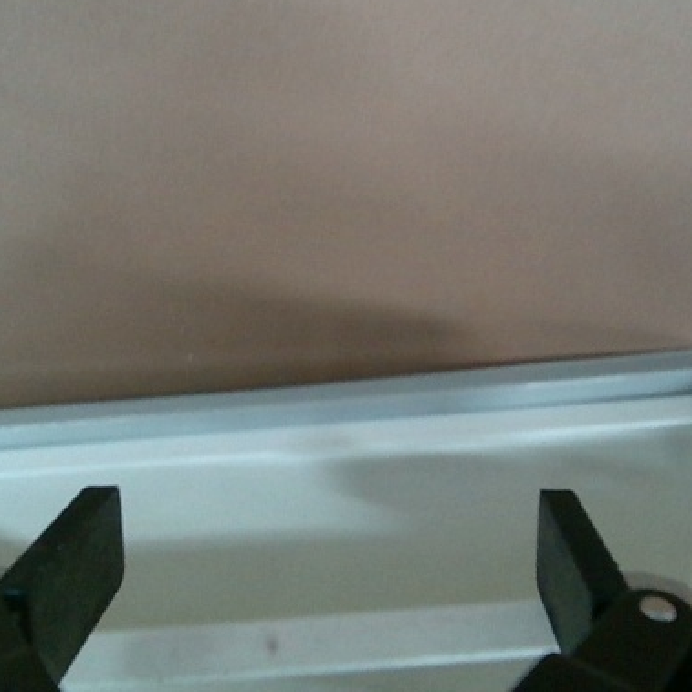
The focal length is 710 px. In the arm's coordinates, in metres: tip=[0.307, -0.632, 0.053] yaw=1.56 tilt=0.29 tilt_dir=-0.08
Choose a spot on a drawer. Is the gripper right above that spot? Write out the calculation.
Drawer: pixel (333, 510)
Going straight down, the gripper lands at: (330, 529)
Error right in the picture ≈ -0.003 m
Error up in the picture ≈ -0.022 m (measured in the arm's xy plane; from this camera angle, the point appears above the landing spot)
Picture right, in the arm's axes = (cos(yaw), sin(yaw)) = (cos(1.56), sin(1.56)) = (0.011, 1.000)
Picture up, in the arm's axes = (-sin(yaw), cos(yaw)) = (-1.000, 0.011)
Move = error right × picture right + error up × picture up = -0.003 × (0.011, 1.000) + (-0.022) × (-1.000, 0.011) = (0.022, -0.003) m
Goal = tip + move = (0.307, -0.632) + (0.022, -0.003) = (0.329, -0.635) m
Distance to move = √(0.022² + (-0.003)²) = 0.022 m
Lined up (within 0.02 m)? 0.022 ≥ 0.02, so no
